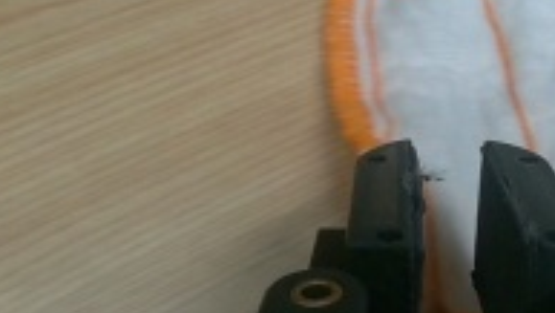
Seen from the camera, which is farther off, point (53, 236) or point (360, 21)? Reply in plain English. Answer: Between point (360, 21) and point (53, 236), the one that lies farther from the camera is point (360, 21).
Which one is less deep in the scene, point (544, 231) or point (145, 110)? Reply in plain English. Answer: Comparing point (544, 231) and point (145, 110), the smaller distance from the camera belongs to point (544, 231).
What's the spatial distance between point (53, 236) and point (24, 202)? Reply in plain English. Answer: As the crow flies, point (53, 236) to point (24, 202) is 11 mm.
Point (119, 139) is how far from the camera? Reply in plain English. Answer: Along the camera's viewing axis, point (119, 139) is 147 mm out.
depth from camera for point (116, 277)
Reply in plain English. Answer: The camera is separated from point (116, 277) by 130 mm.
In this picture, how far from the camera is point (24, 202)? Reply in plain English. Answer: The scene depth at point (24, 202) is 141 mm.
